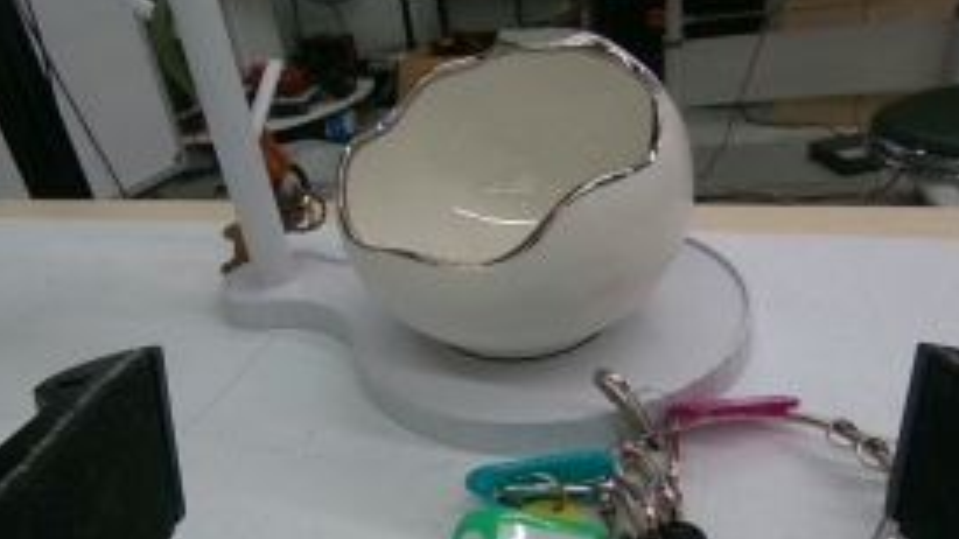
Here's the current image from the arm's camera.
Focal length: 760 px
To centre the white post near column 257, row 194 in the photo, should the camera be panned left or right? Left.
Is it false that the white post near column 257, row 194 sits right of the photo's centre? Yes.
